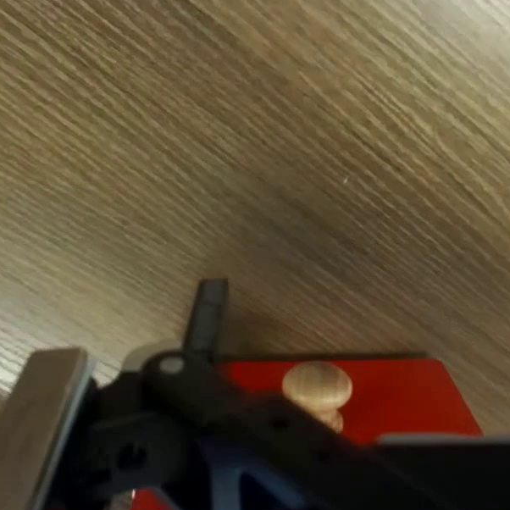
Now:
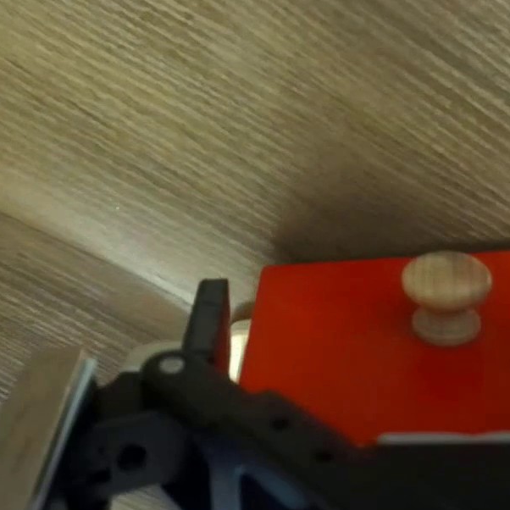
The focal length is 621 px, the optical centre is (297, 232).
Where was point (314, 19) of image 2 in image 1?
[228, 234]
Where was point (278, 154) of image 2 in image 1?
hidden
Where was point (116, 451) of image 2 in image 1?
on the gripper
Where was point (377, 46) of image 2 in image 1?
[276, 257]
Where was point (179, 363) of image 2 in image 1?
on the gripper
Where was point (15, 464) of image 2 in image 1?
on the gripper
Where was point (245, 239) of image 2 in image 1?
hidden
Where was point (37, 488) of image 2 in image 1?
on the gripper
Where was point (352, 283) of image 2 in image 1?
hidden
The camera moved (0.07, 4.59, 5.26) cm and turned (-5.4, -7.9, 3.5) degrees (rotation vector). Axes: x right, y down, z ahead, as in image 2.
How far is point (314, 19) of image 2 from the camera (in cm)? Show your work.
Match in image 1: (228, 234)
Lens distortion: small
Without the rotation = (228, 234) rotated by (5.4, 7.9, -3.5) degrees = (312, 177)
Parallax in y = 177 - 19 = 158 px
Pixels from centre = 177 - 232 = -55 px
Depth = (focal length · move down - pixels from centre · move ahead) / parallax = (621 · 4.59 - (-55) · 5.26) / 158 = (2850.39 - (-289.3)) / 158 = 3139.69 / 158 = 19.9 cm
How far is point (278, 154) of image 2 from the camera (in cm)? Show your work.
Match in image 1: hidden, so can't triangulate
Estimated depth ≈ 21.8 cm
